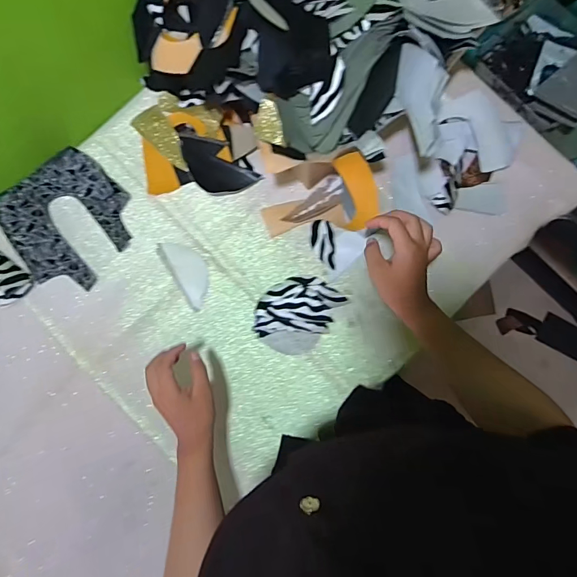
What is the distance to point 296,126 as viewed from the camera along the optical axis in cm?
52.8

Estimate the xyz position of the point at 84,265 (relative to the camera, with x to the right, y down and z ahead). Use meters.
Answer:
(-0.321, -0.036, 0.641)

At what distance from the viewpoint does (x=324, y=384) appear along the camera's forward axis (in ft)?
2.057

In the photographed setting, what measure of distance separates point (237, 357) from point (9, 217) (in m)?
0.412

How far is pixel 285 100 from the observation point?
0.511m

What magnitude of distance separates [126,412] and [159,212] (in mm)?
315

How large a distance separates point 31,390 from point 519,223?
0.803 meters

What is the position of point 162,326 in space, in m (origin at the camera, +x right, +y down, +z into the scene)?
(-0.196, 0.059, 0.636)

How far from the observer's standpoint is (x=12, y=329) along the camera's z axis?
0.631 metres

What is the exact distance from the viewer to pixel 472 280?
24.51 inches

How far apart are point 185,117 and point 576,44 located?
719 millimetres

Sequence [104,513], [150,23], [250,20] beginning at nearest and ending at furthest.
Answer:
1. [250,20]
2. [150,23]
3. [104,513]

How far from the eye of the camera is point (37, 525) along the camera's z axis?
2.009 feet

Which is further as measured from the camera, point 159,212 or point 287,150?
point 159,212

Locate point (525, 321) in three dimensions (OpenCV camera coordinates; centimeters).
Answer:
(78.7, 10.8, 135.5)

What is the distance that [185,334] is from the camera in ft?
2.068

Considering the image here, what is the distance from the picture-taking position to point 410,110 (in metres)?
0.535

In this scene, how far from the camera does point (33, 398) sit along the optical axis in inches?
25.03

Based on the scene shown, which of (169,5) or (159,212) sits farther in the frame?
(159,212)

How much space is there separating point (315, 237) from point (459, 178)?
23.7cm

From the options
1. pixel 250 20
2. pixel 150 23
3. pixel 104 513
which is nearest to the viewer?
pixel 250 20

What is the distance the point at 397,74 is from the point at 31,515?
33.05 inches
